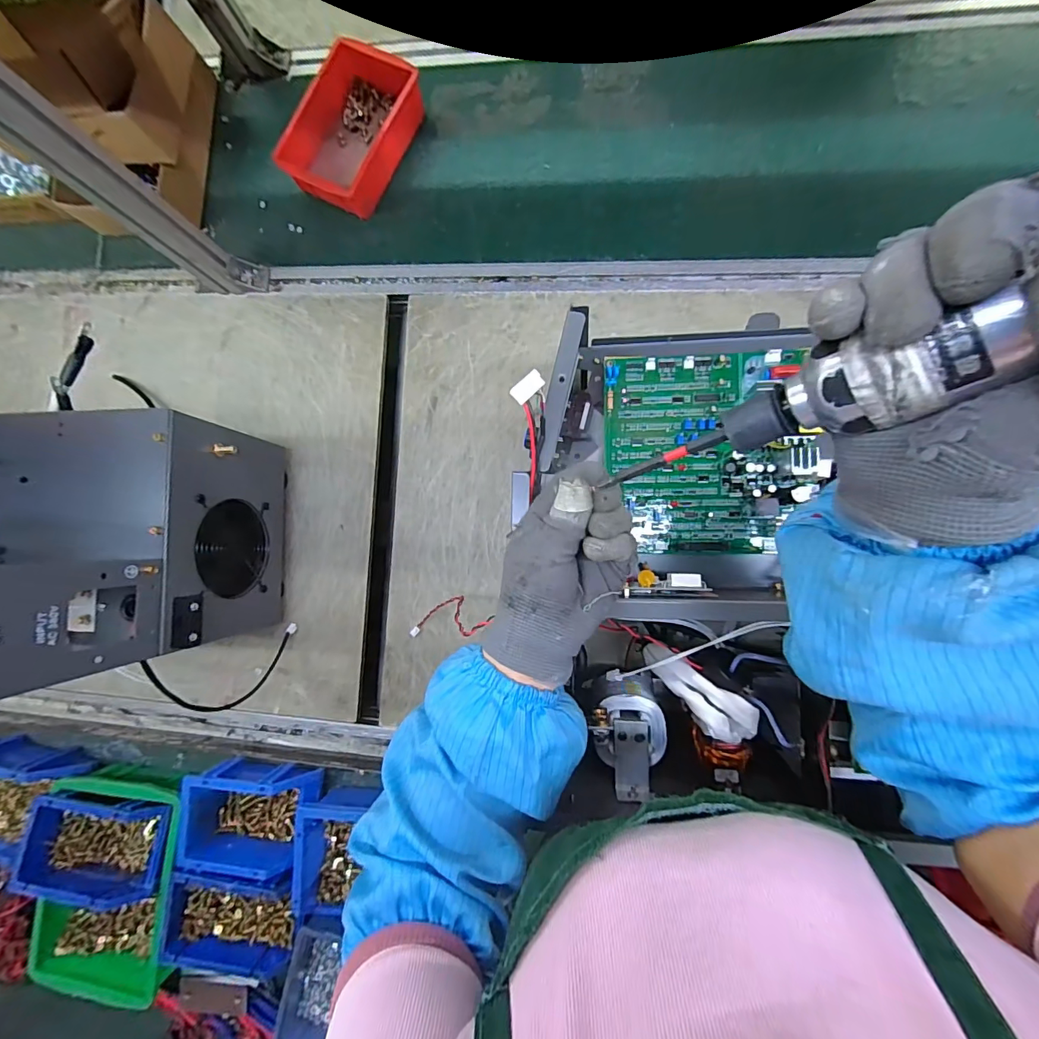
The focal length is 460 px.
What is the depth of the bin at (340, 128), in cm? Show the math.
Endpoints: (393, 54), (315, 198)
Actual size: about 23.1 cm
Size in pixels = sqrt((393 - 315)^2 + (198 - 54)^2) = 164 px
Distance = focal length * actual size / size in pixels = 460 * 23.1 / 164 = 64.8 cm
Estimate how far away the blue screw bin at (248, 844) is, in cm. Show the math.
Endpoints: (180, 794), (322, 794)
Actual size: about 17.6 cm
Size in pixels = 322 - 180 = 142 px
Distance = focal length * actual size / size in pixels = 460 * 17.6 / 142 = 57.0 cm
